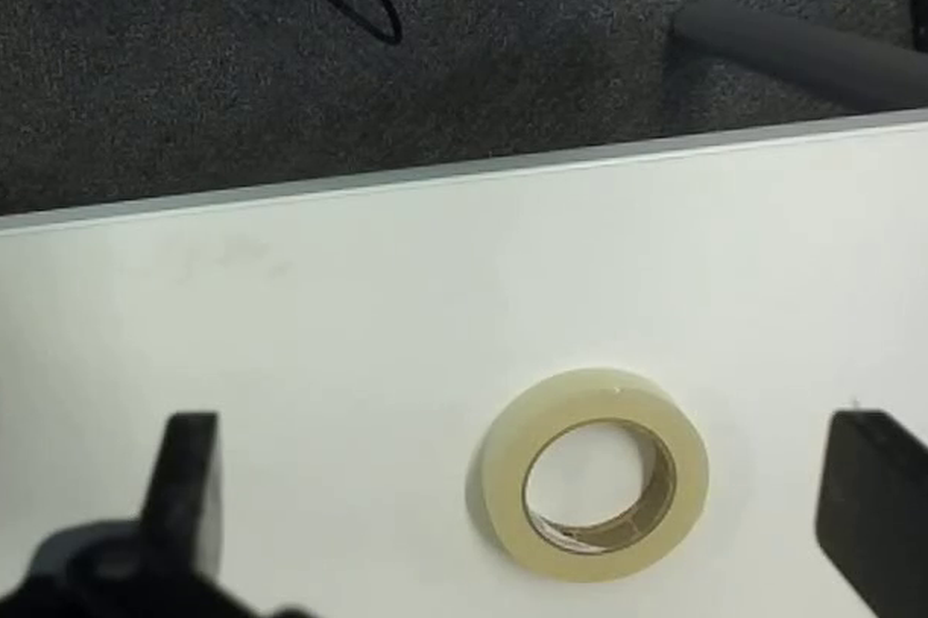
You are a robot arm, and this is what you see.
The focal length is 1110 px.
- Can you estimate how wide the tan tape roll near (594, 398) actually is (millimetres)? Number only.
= 121
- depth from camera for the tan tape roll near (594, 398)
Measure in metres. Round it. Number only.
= 0.57
